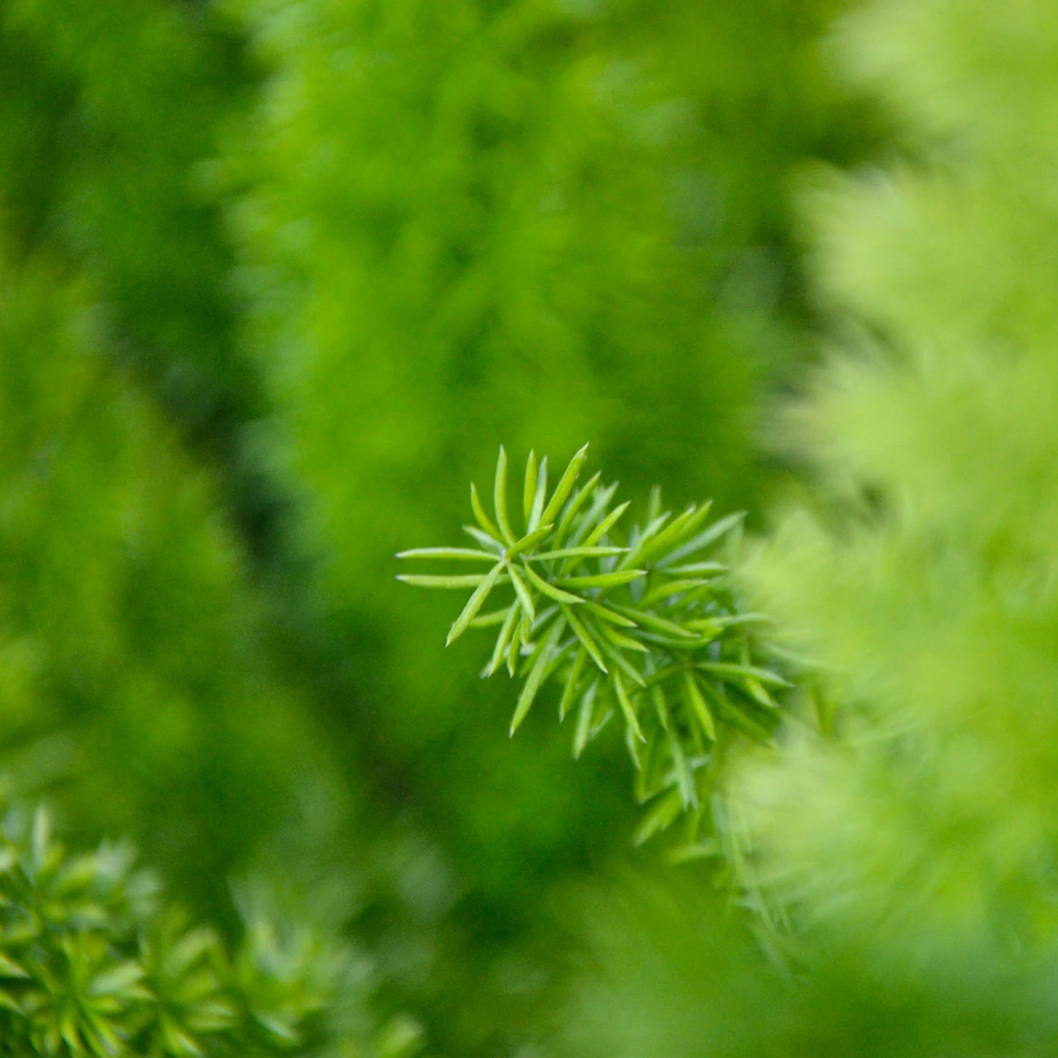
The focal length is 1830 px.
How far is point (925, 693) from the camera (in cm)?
24.8
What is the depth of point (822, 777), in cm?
25.4
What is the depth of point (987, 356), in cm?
25.6
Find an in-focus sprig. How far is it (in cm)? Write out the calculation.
Pixel: (619, 631)
Edges: (476, 488), (725, 745)
Span in the image = sqrt((725 - 476)^2 + (745 - 488)^2) = 358 px
Real span: about 4.2 cm
Distance from the camera = focal length * real span / span in the image = 1830 * 4.2 / 358 = 21.5 cm
